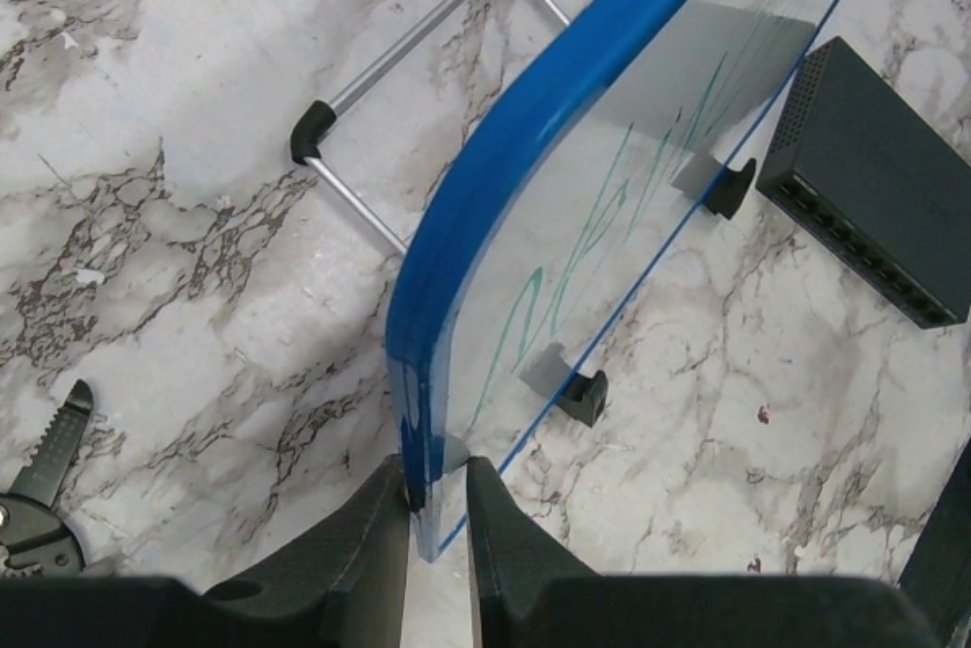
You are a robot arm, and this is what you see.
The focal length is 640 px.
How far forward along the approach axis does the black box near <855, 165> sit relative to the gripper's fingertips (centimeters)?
23.9 centimeters
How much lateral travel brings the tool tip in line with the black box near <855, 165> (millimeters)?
223 millimeters to the right
